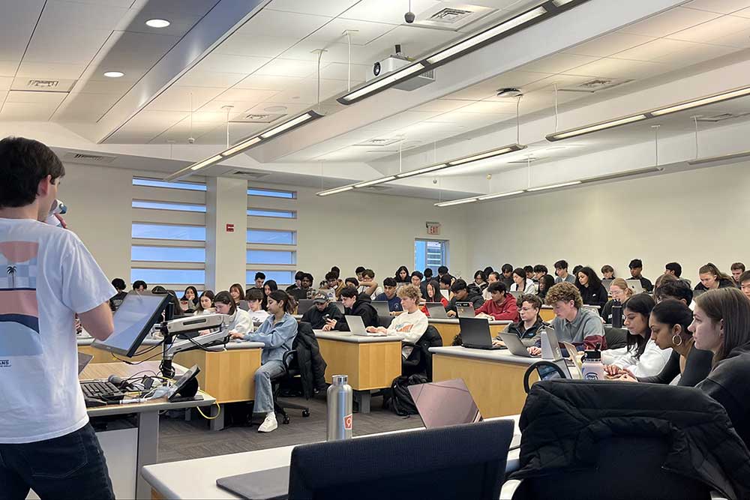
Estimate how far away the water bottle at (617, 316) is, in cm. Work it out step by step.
Opposite edges: (617, 301), (616, 327)
Real span ≈ 25.9 cm
Span in the image = √((617 - 616)² + (327 - 301)²) = 26 px
Focal length ≈ 700 px
Distance = focal length × real span / span in the image = 700 × 25.9 / 26 = 697.3 cm
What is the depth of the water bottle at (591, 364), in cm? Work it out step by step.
Opposite edges: (592, 349), (592, 379)
Real span ≈ 12.7 cm
Span in the image = 379 - 349 = 30 px
Distance = focal length × real span / span in the image = 700 × 12.7 / 30 = 296.3 cm
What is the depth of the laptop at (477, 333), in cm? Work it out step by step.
Opposite edges: (459, 334), (492, 334)
Real span ≈ 26.8 cm
Span in the image = 492 - 459 = 33 px
Distance = focal length × real span / span in the image = 700 × 26.8 / 33 = 568.5 cm
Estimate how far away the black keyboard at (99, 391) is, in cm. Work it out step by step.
Opposite edges: (82, 390), (124, 392)
Real span ≈ 18.0 cm
Span in the image = √((124 - 82)² + (392 - 390)²) = 42 px
Distance = focal length × real span / span in the image = 700 × 18.0 / 42 = 300.0 cm
